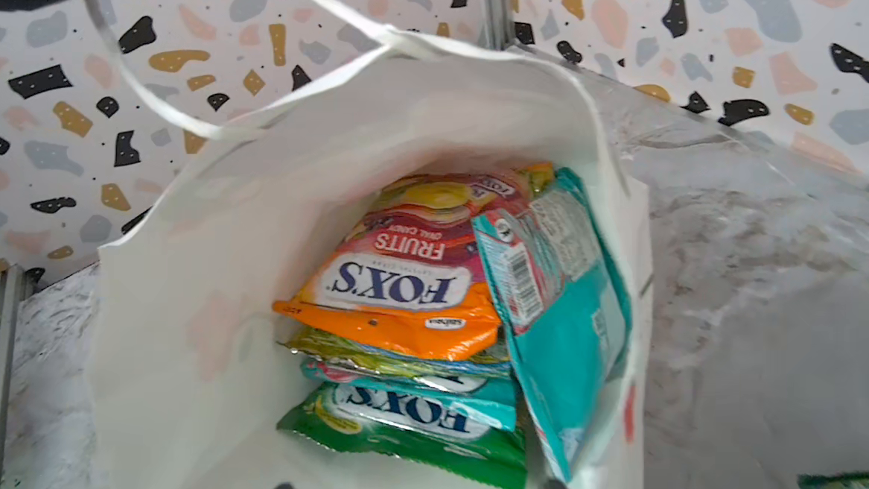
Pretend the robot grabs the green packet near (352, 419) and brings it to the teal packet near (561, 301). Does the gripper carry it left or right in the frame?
Right.
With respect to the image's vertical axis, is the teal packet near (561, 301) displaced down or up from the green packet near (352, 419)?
Up.
